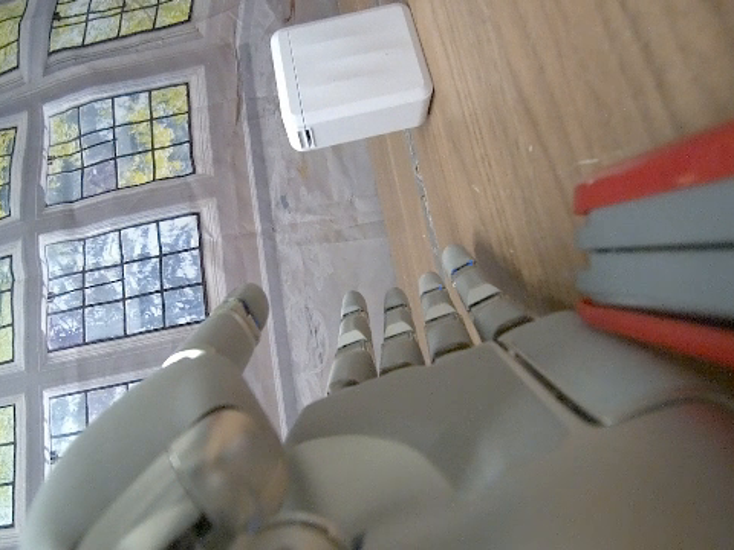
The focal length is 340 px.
- Checking: how far is pixel (514, 130) from my camera right now in millimeters?
= 143
- How distant is pixel (574, 23) from pixel (78, 258) in millimeters?
= 685
- So how much further back is pixel (121, 119) than pixel (574, 23), then in millimeters?
= 470
- Is pixel (477, 193) in front of pixel (253, 133), as seen from the camera?
= yes
- From where this photo was taken, how far away is pixel (502, 190) in millimeters?
= 161
- How far off is pixel (477, 193) from pixel (121, 119) in millimeters?
= 656
- what is distance of pixel (78, 258) to the camera
Use millimeters.
= 530
- Determine the distance from pixel (253, 133) to pixel (502, 190). Use millimeters.
= 518
